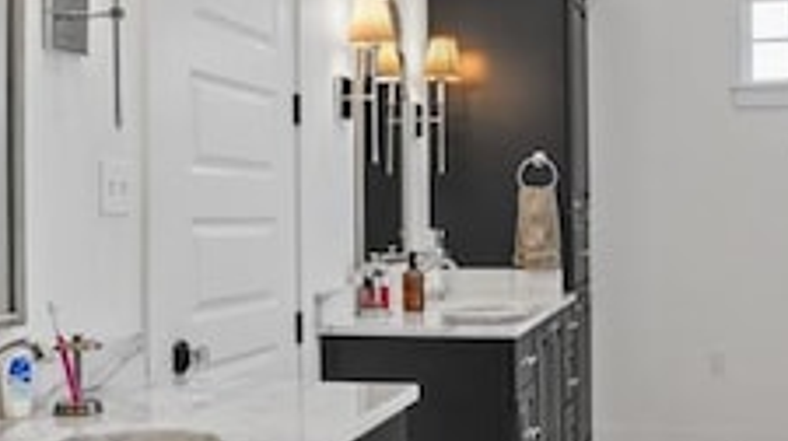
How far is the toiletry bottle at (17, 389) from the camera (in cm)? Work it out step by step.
Endpoints: (18, 349), (17, 420)
Real span ~ 12.0 cm
Span in pixels = sqrt((18 - 17)**2 + (420 - 349)**2) = 71 px
Focal length ~ 1210 px
Distance from the camera = focal length * real span / span in pixels = 1210 * 12.0 / 71 = 204.5 cm
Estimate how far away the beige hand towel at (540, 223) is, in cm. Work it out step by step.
Endpoints: (537, 185), (537, 271)
Real span ~ 36.6 cm
Span in pixels = 271 - 185 = 86 px
Distance from the camera = focal length * real span / span in pixels = 1210 * 36.6 / 86 = 515.0 cm
